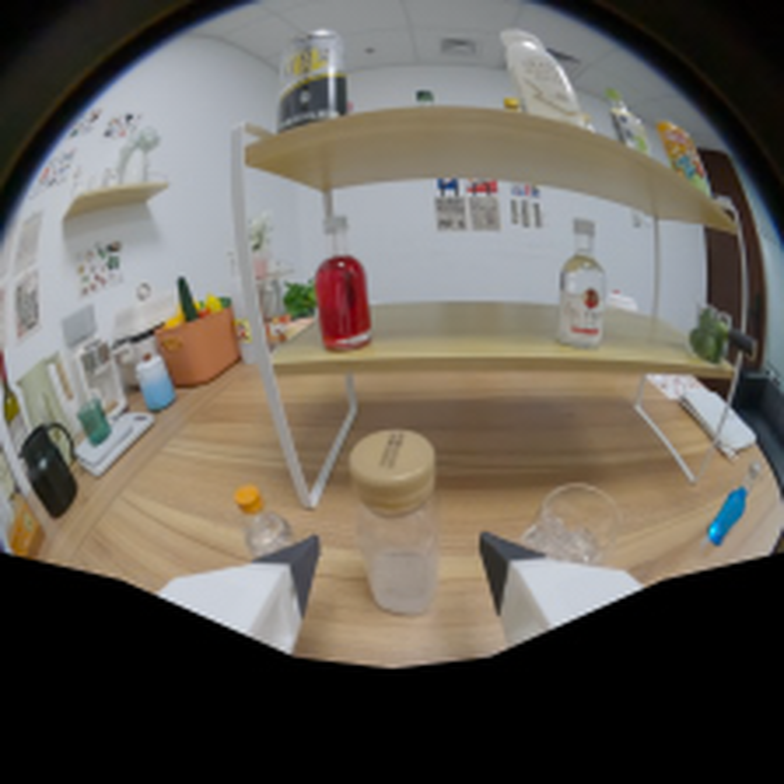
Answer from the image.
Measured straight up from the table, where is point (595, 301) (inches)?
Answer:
7.8
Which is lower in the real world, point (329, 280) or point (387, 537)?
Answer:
point (387, 537)
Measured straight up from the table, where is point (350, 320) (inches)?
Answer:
7.2
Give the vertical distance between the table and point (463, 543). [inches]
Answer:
0.0
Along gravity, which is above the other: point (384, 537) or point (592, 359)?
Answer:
point (592, 359)
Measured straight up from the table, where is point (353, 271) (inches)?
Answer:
8.6
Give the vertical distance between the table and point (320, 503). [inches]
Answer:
0.0
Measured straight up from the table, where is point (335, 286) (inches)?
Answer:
8.2
